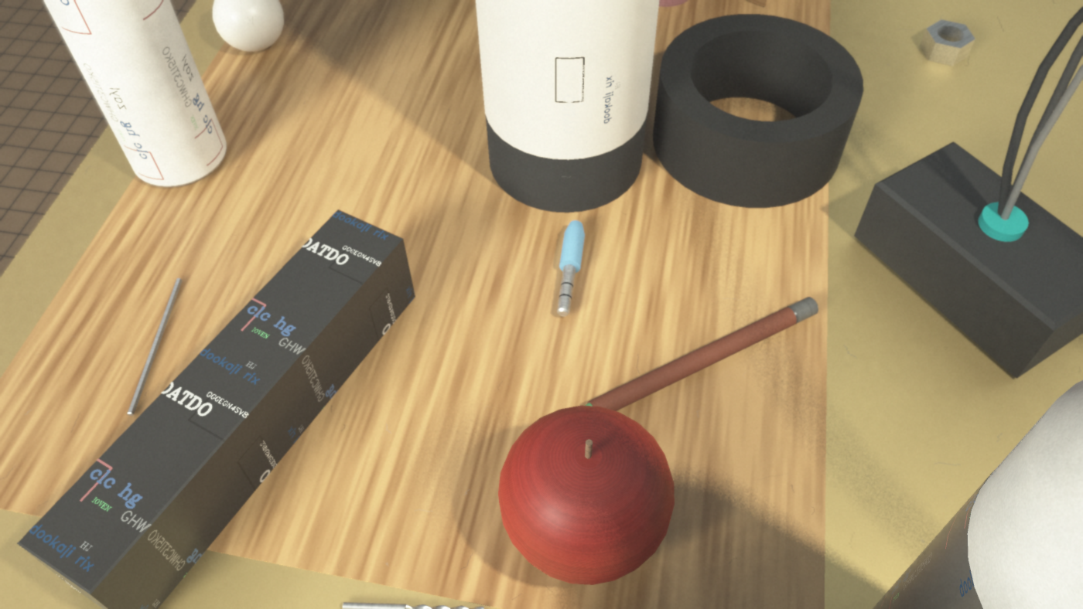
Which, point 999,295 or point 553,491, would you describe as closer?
point 553,491

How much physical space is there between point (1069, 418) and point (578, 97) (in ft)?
0.920

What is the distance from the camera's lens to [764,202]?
48.0 cm

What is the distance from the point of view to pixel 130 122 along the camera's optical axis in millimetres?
456

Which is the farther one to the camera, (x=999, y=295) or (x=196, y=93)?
(x=196, y=93)

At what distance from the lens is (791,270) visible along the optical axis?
0.456 meters

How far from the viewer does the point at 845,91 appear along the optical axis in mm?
467

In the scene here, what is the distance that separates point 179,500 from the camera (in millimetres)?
338

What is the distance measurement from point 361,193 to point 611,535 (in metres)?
0.261

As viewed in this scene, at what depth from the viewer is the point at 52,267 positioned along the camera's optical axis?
46.5 centimetres

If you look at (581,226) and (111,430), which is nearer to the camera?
(111,430)

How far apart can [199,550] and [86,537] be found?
0.164 feet

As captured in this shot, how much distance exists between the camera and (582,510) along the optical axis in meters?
0.316

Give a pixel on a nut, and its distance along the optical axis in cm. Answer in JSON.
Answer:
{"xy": [947, 42], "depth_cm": 54.6}

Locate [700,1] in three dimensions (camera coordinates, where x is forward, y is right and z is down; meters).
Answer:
(0.598, 0.107, -0.205)

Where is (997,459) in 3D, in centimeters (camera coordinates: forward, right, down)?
(39.1, 20.2, 6.9)

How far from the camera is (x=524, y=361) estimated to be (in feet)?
1.395

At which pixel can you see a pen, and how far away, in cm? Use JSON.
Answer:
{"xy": [706, 355], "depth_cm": 41.5}

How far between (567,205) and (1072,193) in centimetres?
27.9
